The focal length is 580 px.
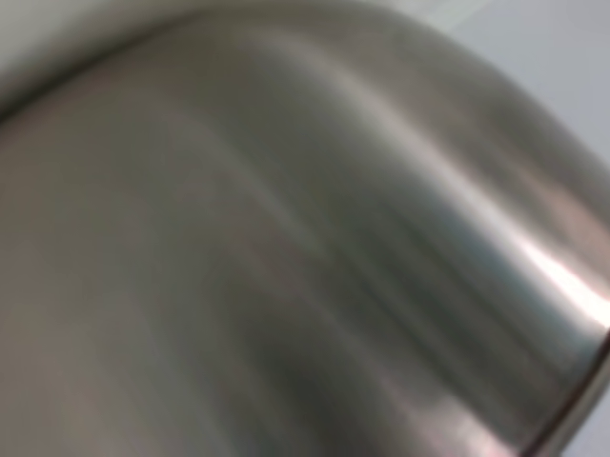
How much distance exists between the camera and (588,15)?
1.999 feet

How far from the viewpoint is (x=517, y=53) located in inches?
25.99

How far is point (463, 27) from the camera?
2.220 feet

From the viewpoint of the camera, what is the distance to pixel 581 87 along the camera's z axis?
2.097 ft
